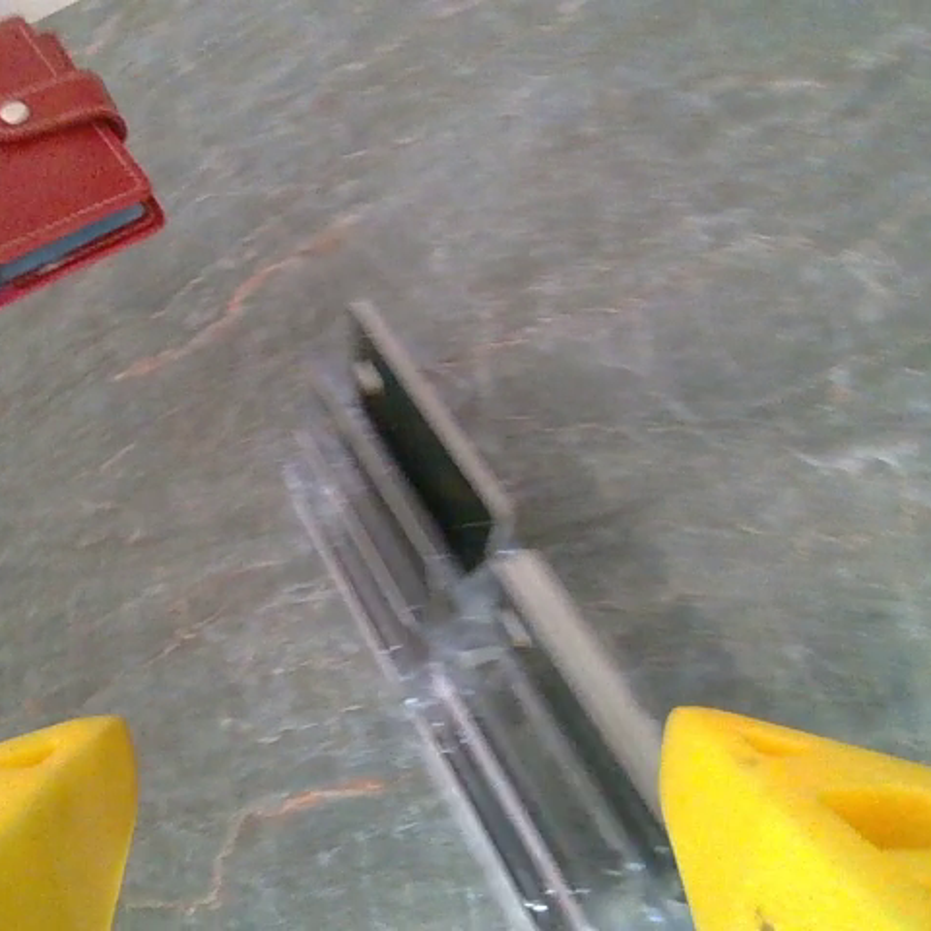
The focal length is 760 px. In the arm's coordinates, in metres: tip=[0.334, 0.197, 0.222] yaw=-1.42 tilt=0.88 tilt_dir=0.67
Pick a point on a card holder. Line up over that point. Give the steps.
Card holder: at (24, 156)
Where the gripper would land: (602, 714)
Offset right in the picture ≈ -0.175 m
Offset up in the picture ≈ 0.183 m
Picture right, in the arm's axes = (cos(yaw), sin(yaw)) = (cos(-1.42), sin(-1.42)) = (0.150, -0.989)
Picture up, in the arm's axes = (-sin(yaw), cos(yaw)) = (0.989, 0.150)
Move = offset right · picture right + offset up · picture up = -0.175 · (0.150, -0.989) + 0.183 · (0.989, 0.150) = (0.155, 0.201) m
Goal = tip + move = (0.334, 0.197) + (0.155, 0.201) = (0.489, 0.398) m
Distance to move = √(0.155² + 0.201²) = 0.254 m
Lined up to begin with (within 0.02 m)? 0.254 ≥ 0.02, so no
